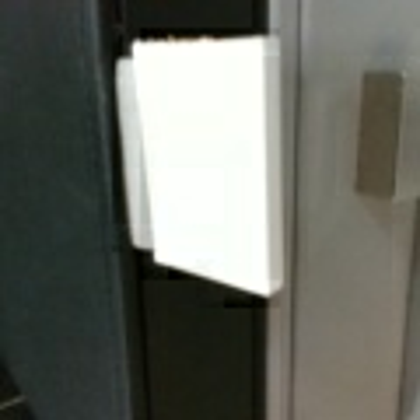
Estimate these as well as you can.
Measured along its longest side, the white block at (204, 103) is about 4.3 cm.
